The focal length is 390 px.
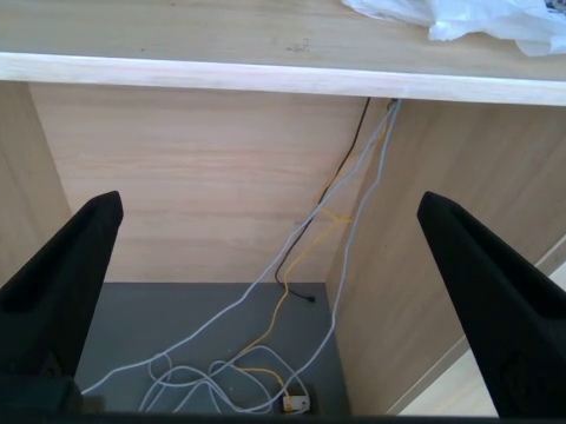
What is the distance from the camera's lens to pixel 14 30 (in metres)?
0.258

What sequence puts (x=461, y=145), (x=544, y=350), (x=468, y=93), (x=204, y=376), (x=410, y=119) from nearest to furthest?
(x=544, y=350)
(x=468, y=93)
(x=461, y=145)
(x=410, y=119)
(x=204, y=376)

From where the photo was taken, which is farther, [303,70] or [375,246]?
[375,246]

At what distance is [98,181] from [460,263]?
0.917 meters

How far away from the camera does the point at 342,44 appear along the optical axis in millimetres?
297

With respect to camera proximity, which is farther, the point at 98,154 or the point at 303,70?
the point at 98,154

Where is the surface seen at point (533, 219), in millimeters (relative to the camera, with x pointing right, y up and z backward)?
(307, -10, -507)

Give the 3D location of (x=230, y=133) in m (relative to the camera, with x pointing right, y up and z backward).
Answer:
(-0.116, 0.169, -0.841)

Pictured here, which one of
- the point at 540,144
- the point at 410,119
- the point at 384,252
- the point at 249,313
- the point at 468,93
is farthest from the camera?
the point at 249,313

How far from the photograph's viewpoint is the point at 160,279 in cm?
117.9

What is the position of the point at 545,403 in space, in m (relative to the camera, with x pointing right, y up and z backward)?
(0.052, -0.038, -0.082)

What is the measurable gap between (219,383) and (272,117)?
704 mm

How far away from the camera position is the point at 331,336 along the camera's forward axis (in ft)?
3.742

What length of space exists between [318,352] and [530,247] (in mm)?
723

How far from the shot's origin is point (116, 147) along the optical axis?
0.824 meters

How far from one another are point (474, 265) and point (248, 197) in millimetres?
881

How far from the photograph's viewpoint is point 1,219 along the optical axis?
63.2 cm

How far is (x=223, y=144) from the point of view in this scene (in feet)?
2.806

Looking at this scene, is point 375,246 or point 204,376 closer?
point 375,246

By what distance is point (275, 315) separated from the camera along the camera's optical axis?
115.4 centimetres

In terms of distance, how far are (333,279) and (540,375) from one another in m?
1.103

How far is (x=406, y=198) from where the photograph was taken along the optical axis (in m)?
0.783

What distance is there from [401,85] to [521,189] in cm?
33.2
